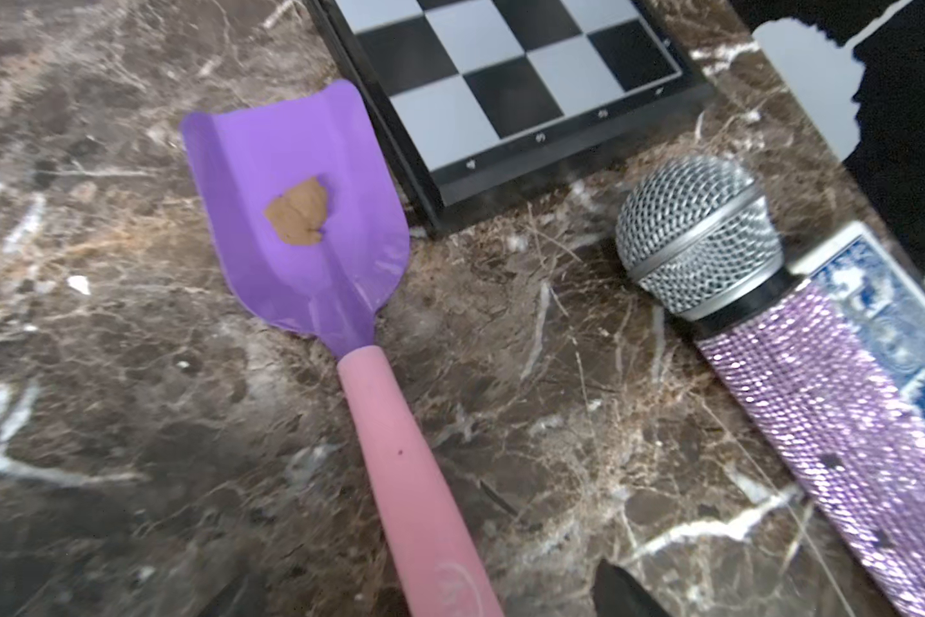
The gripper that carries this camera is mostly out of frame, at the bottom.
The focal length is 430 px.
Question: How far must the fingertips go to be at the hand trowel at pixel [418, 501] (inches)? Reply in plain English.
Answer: The fingertips are 1.4 in from the hand trowel at pixel [418, 501].

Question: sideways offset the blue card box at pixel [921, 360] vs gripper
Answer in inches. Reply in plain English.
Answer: Estimate: 8.0 in to the right.

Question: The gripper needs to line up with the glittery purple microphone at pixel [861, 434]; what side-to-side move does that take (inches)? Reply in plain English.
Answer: Probably 5.6 in to the right.

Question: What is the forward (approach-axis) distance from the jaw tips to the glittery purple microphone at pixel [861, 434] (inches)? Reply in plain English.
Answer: 2.0 in in the pointing direction.

